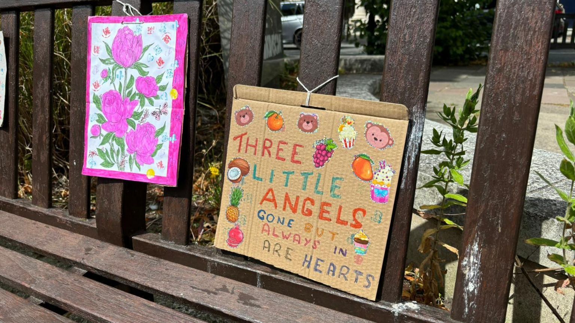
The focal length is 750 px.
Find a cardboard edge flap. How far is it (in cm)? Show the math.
Location: (321, 101)
Edges: (233, 89), (407, 112)
Span in the image = sqrt((407 - 233)^2 + (112 - 89)^2) = 176 px
Real span ≈ 28.6 cm
Distance from the camera = focal length * real span / span in the image = 750 * 28.6 / 176 = 121.9 cm
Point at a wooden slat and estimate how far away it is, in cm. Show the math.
Location: (78, 114)
Edges: (78, 215), (80, 7)
Span in the image = sqrt((80 - 78)^2 + (215 - 7)^2) = 208 px
Real span ≈ 42.0 cm
Distance from the camera = focal length * real span / span in the image = 750 * 42.0 / 208 = 151.4 cm
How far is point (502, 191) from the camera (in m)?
1.120
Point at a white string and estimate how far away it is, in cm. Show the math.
Location: (314, 89)
Edges: (306, 91), (338, 76)
Span in the image = sqrt((338 - 306)^2 + (91 - 76)^2) = 35 px
Real span ≈ 5.9 cm
Distance from the camera = focal length * real span / span in the image = 750 * 5.9 / 35 = 126.4 cm
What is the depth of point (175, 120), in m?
1.371
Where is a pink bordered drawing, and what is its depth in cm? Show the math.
Location: (136, 97)
Edges: (130, 179), (139, 17)
Span in the image = sqrt((139 - 130)^2 + (179 - 17)^2) = 162 px
Real span ≈ 30.5 cm
Distance from the camera = focal length * real span / span in the image = 750 * 30.5 / 162 = 141.2 cm
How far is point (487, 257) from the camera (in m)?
1.145
